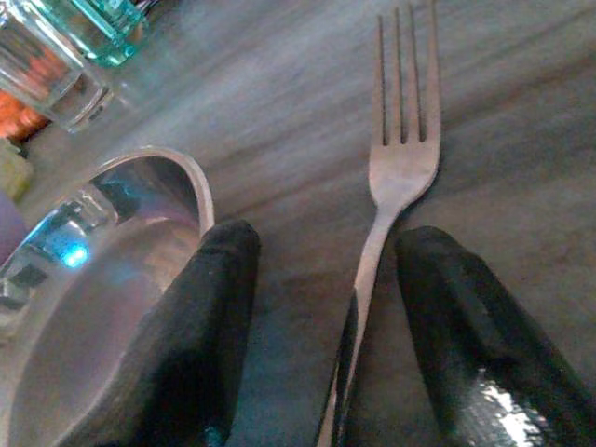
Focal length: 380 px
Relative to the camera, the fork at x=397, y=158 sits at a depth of 116 millimeters.
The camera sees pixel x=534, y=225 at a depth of 88 millimeters.
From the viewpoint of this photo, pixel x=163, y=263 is 172 millimeters away.
